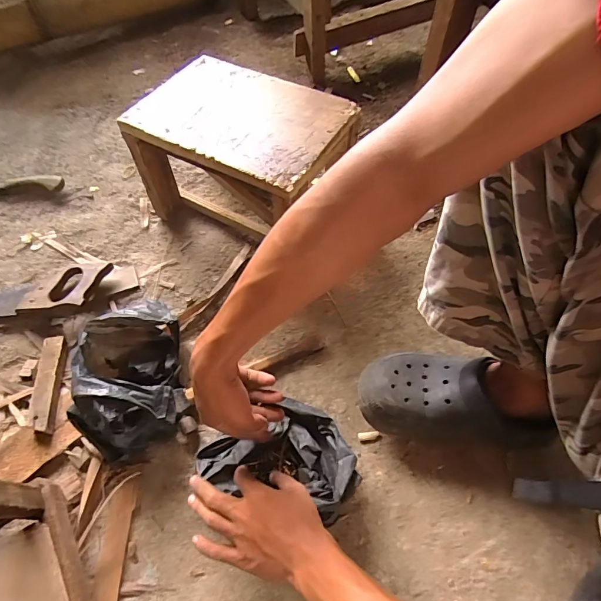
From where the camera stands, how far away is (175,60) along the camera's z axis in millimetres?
1067

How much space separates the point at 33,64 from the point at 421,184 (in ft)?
4.153

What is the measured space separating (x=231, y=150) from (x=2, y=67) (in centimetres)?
93.5

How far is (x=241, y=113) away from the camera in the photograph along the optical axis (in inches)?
23.83

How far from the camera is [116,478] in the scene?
1.718 feet

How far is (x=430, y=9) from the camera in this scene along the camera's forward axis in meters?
1.000

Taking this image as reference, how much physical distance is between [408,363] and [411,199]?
12.93 inches

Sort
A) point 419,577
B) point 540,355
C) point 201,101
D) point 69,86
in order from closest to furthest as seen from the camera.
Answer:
point 540,355 < point 419,577 < point 201,101 < point 69,86

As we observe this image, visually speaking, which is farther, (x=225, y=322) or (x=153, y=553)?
(x=153, y=553)

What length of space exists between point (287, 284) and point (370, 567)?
0.396 metres

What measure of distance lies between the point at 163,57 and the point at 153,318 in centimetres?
85.4

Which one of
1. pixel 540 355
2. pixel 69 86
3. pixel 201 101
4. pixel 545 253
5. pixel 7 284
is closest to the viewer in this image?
pixel 545 253

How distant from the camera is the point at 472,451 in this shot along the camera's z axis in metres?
0.547

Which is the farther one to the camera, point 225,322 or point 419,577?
point 419,577

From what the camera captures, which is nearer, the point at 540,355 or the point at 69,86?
the point at 540,355

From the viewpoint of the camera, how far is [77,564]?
0.445m

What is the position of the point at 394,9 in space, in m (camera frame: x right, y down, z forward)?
(0.233, -0.728, 0.984)

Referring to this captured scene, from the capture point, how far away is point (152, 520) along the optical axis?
50.5 cm

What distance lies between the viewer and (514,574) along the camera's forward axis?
1.566 feet

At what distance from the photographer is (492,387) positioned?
1.662ft

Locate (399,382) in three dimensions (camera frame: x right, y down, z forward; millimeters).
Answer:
(132, 110, 524)

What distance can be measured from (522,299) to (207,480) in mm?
406

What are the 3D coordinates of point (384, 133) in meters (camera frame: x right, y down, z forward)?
(0.056, -0.111, 0.261)
